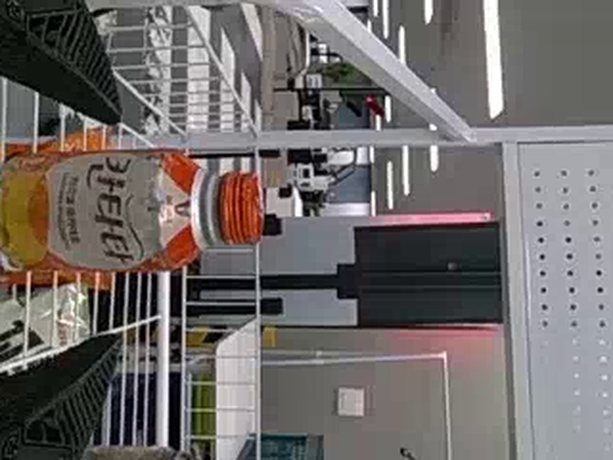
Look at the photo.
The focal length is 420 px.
So how far away from us is pixel column 343, row 198 in this picture? I need it in centimeters. Answer in a sentence.
The distance between the lens and pixel column 343, row 198 is 842.0 cm.
Work out how far pixel column 433, row 367 is from the camera's viewpoint. I need it in centimeters. Answer in a sentence.
The camera depth at pixel column 433, row 367 is 195.3 cm.
How far away from the viewer does pixel column 385, row 250 sit? I need it in centimeters. Answer in a sentence.
The z-distance from the camera to pixel column 385, row 250 is 136.7 cm.
How much is the distance from pixel column 522, row 351 to pixel column 433, row 367? I need it in centimeters. Answer in a sentence.
The vector from pixel column 522, row 351 to pixel column 433, row 367 has a length of 168.1 cm.
What is the depth value of pixel column 129, row 269? I need it in centimeters. Answer in a sentence.
By my estimate, pixel column 129, row 269 is 20.7 cm from the camera.
Which is closest to the camera between pixel column 230, row 441 and pixel column 522, row 351? Answer in a sentence.
When pixel column 230, row 441 and pixel column 522, row 351 are compared by distance to the camera, the closer is pixel column 522, row 351.
In this picture, how far from the camera is pixel column 518, row 359? I need it in centimeters. Answer in a sentence.
The estimated depth of pixel column 518, row 359 from the camera is 40.1 cm.
